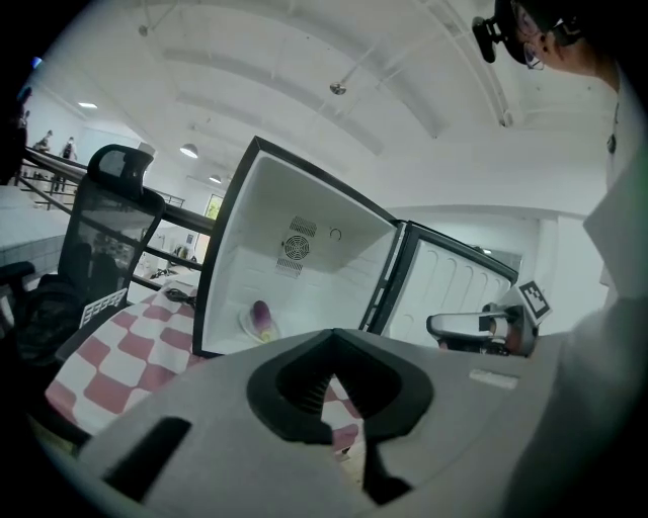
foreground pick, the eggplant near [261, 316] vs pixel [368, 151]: The eggplant near [261, 316].
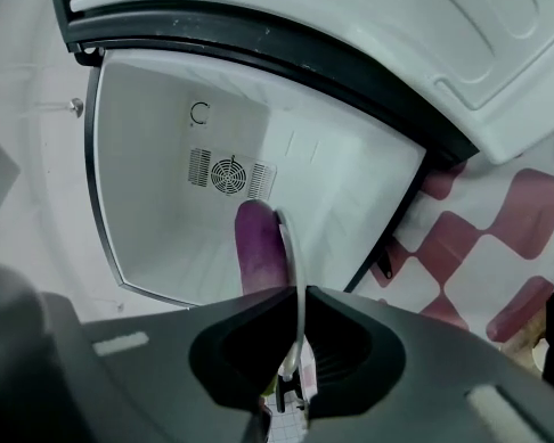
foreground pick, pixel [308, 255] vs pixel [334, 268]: Pixel [334, 268].
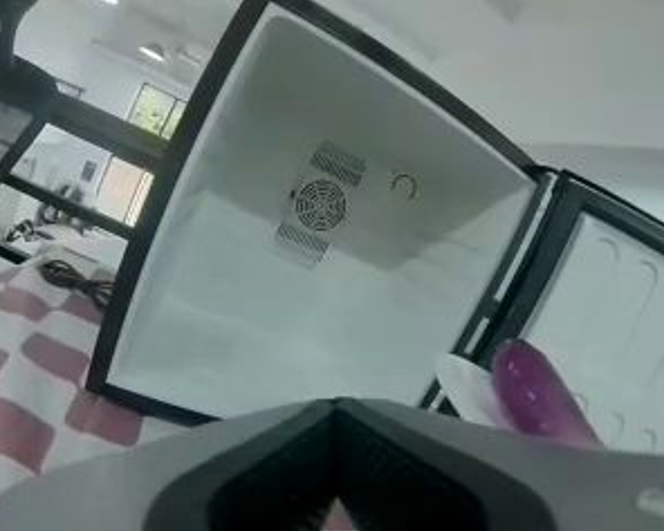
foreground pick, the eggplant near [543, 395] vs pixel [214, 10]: The eggplant near [543, 395].
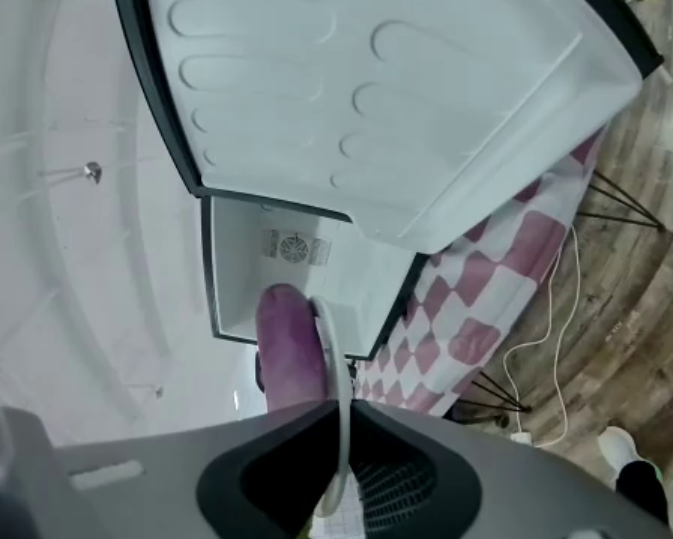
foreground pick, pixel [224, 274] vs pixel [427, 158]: Pixel [427, 158].
